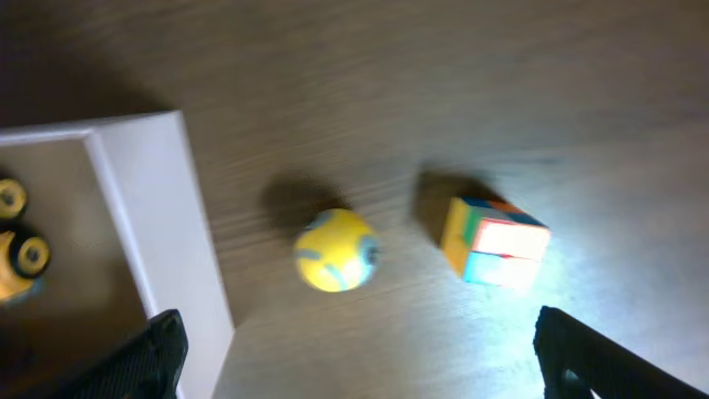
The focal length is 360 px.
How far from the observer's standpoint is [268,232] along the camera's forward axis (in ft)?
0.927

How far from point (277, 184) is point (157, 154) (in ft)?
0.281

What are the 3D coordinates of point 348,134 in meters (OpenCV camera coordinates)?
(-0.002, -0.047, 0.264)

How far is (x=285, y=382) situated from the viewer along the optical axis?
328 mm

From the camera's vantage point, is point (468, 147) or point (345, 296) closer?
point (468, 147)

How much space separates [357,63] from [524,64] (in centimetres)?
12.2

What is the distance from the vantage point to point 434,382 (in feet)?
1.124

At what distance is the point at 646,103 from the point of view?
277 mm

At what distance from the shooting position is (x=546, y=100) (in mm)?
269

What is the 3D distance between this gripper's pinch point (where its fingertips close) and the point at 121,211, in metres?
0.132

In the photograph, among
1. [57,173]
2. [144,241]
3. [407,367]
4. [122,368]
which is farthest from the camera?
[407,367]

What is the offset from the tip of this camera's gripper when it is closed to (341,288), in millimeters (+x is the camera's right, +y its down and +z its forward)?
(-6, 26, 146)

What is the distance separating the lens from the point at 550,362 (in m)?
0.088

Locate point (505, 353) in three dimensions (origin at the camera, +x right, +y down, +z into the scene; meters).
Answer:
(0.147, 0.147, 0.339)

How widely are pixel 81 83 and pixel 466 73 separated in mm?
266

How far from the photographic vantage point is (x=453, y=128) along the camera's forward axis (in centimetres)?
27.0

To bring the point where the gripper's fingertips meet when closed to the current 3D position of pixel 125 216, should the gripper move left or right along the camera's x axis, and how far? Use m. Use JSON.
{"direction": "left", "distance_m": 0.106}

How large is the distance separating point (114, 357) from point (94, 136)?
0.401ft

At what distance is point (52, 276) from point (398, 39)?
316 mm

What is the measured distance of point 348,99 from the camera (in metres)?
0.257

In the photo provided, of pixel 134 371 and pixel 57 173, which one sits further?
pixel 57 173

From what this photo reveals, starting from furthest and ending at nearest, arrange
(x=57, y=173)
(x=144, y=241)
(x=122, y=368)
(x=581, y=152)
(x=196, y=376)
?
(x=581, y=152) > (x=57, y=173) > (x=196, y=376) > (x=144, y=241) > (x=122, y=368)

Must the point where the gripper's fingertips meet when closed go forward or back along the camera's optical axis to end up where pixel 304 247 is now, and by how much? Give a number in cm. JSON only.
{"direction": "forward", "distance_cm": 14.5}

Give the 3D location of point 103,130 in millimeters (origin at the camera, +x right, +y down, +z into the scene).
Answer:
(-111, -30, 159)

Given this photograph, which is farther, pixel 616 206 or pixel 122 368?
pixel 616 206

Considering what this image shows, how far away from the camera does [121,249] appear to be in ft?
0.903

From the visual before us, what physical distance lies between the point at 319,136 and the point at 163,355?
0.198m
